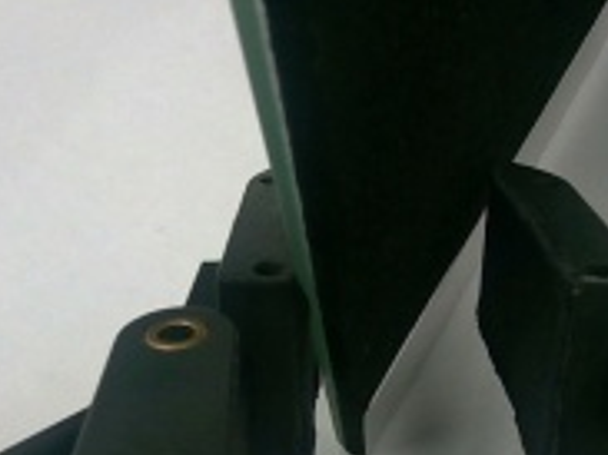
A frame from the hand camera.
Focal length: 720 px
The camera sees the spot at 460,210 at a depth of 4 inches.
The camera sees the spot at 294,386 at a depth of 3 inches.
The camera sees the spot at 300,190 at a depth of 3 inches.
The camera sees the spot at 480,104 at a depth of 4 inches.
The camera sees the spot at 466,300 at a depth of 5 inches.
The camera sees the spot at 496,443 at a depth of 5 inches.
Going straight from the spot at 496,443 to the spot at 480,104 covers 2 inches.
